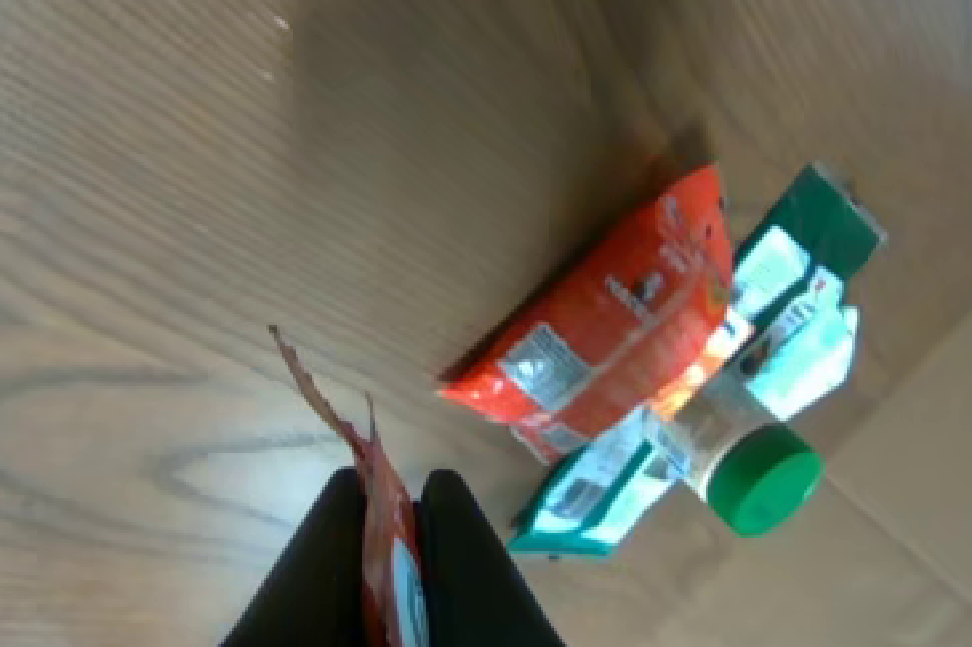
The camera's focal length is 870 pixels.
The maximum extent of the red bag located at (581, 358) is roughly 144 millimetres.
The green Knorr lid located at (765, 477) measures 63 millimetres across.
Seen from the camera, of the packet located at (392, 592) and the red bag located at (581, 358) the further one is the red bag.
